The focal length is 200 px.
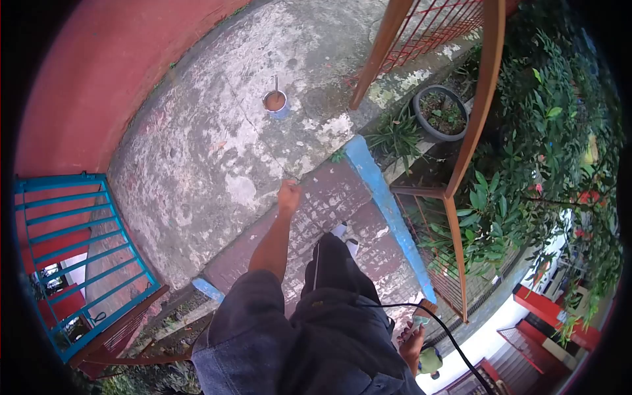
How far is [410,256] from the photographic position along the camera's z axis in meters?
1.684

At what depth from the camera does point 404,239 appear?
61.50 inches

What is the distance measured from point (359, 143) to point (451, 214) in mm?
622

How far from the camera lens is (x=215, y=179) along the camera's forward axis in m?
0.927

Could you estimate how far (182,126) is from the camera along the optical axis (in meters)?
0.873

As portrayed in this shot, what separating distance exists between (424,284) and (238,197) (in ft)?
7.060

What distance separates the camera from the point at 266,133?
35.76 inches

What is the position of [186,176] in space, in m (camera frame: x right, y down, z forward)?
(-0.743, -0.108, 0.915)

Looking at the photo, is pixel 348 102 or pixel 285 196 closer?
pixel 285 196

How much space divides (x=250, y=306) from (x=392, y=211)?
1.312m

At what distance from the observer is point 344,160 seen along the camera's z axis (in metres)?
1.137

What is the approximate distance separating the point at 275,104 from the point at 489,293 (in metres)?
4.824

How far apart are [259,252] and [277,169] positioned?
21.48 inches

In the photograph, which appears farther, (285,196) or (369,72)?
(285,196)

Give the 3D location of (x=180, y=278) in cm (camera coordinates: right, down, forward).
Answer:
(-91.9, 53.0, 98.8)

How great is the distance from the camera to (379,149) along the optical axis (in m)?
1.593

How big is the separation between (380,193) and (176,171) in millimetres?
1239

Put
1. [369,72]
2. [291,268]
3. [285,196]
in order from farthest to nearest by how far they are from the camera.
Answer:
[291,268] > [285,196] > [369,72]

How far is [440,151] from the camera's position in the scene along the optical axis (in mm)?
1622

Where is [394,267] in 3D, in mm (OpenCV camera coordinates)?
(683, 685, 1784)

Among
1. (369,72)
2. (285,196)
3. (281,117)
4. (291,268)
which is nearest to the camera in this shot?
(369,72)

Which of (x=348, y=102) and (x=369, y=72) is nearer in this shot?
(x=369, y=72)

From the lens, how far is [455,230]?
72.7 cm
